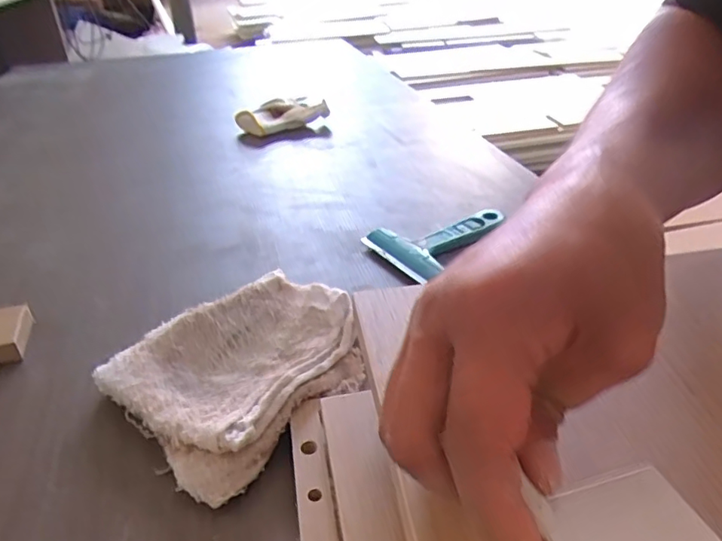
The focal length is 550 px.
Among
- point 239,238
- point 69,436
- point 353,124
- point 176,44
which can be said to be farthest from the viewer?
point 176,44

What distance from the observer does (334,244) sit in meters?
0.551

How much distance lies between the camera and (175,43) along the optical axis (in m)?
2.479

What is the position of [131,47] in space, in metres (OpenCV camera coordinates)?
(-1.036, -1.009, 2.476)

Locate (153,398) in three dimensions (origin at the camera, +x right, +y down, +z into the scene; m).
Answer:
(-0.131, 0.081, 0.347)

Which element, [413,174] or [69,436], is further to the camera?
[413,174]

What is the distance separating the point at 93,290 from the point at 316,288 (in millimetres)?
218

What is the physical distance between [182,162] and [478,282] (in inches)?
27.44

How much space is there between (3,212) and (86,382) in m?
0.343

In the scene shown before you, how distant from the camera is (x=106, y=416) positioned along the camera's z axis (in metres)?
0.365

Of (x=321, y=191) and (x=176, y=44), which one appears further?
(x=176, y=44)

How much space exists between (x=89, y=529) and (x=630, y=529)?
0.271 meters

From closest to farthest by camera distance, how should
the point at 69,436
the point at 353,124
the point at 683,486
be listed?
the point at 683,486
the point at 69,436
the point at 353,124

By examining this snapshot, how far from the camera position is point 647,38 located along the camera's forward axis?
1.062 feet

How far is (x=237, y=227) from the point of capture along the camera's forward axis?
58.2 centimetres

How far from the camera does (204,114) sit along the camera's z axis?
947mm

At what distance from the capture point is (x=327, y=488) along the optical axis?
0.971 feet

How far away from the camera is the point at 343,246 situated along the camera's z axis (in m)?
0.546

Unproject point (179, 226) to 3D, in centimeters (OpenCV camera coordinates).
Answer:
(-19.8, -4.8, 59.9)

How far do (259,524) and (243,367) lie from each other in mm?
119

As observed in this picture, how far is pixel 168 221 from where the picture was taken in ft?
1.993

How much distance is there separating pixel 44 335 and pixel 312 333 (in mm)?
226
